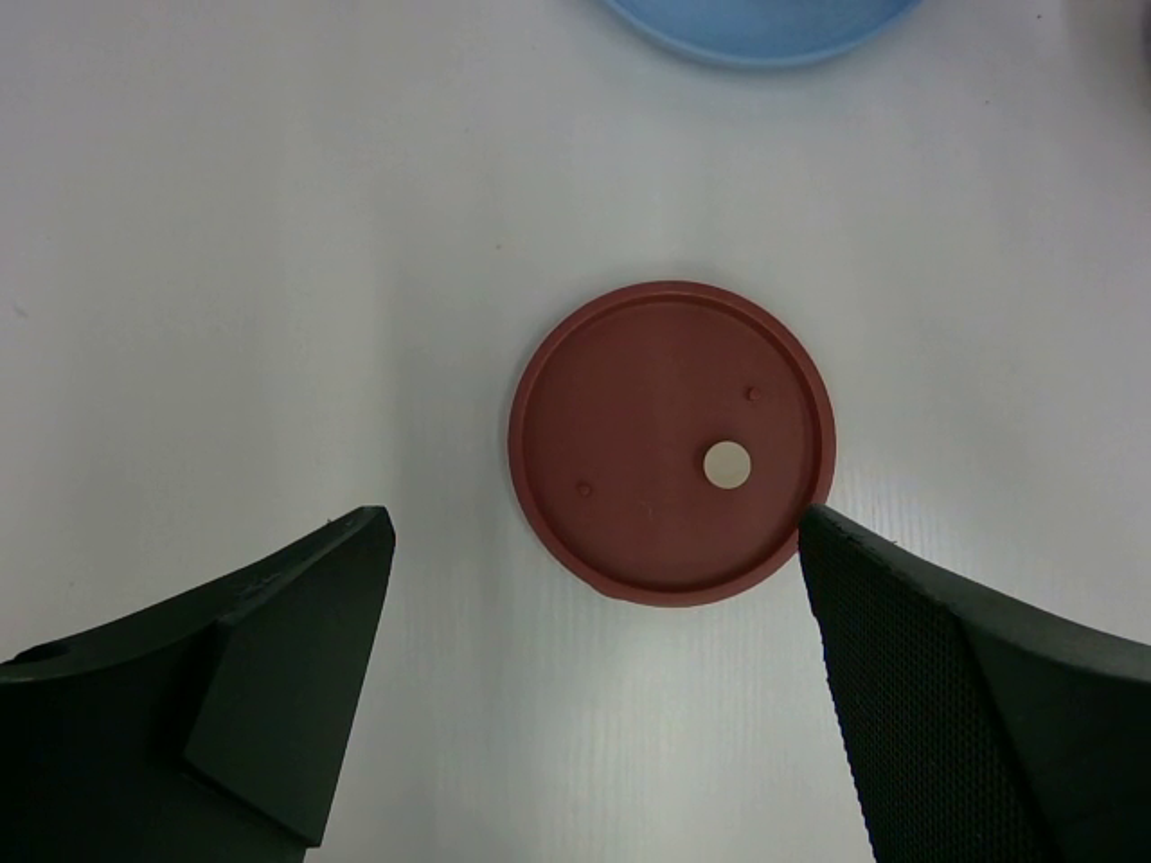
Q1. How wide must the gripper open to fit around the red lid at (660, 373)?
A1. Edge to edge, the red lid at (660, 373) spans 14.3 cm.

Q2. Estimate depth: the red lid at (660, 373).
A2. The red lid at (660, 373) appears at a camera distance of 31.9 cm.

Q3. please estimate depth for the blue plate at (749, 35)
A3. The scene depth at the blue plate at (749, 35) is 33.0 cm.

